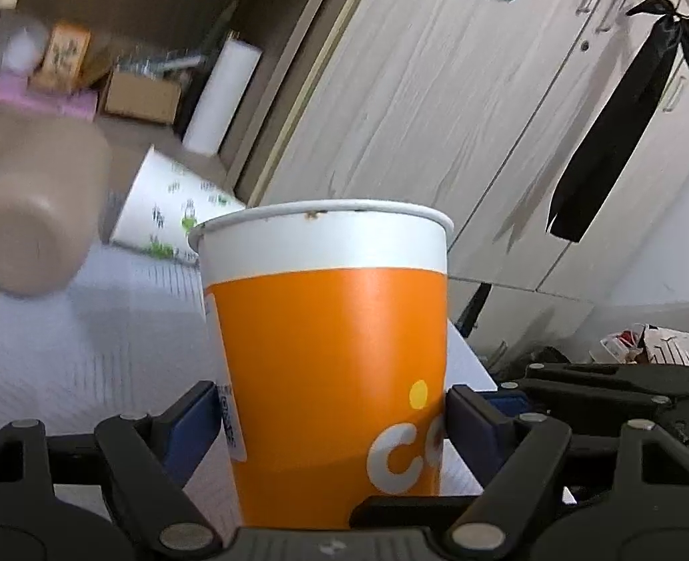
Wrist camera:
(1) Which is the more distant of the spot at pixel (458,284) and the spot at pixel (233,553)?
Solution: The spot at pixel (458,284)
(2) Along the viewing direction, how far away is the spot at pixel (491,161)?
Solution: About 808 mm
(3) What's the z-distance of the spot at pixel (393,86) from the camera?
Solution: About 651 mm
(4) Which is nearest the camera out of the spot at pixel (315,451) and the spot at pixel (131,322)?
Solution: The spot at pixel (315,451)
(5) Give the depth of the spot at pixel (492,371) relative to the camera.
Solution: About 1312 mm
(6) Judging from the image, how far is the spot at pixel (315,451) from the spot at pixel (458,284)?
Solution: About 905 mm
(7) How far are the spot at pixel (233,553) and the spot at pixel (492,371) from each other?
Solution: About 1342 mm
